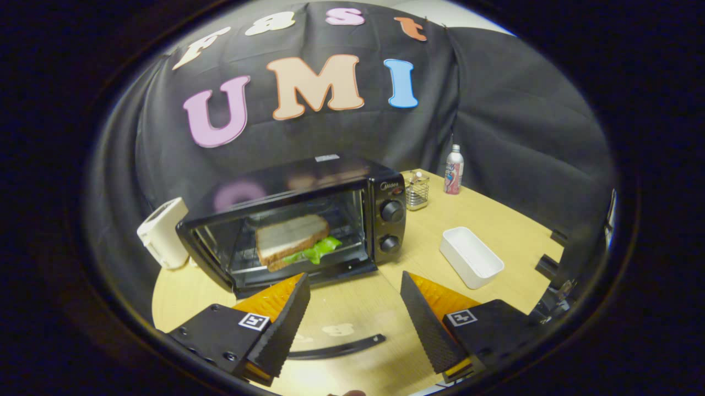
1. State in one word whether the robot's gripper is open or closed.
Open
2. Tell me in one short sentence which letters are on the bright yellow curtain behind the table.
The curtain is black, not bright yellow, and its letters spell "Fast UMI".
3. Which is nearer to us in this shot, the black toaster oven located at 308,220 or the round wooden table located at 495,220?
the black toaster oven
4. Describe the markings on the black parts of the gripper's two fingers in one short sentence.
Each side has a square black-and-white tag on it.
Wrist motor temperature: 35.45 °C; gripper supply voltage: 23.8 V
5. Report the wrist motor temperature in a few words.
35.45 °C
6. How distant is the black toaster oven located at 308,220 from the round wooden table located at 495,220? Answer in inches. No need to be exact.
19 inches
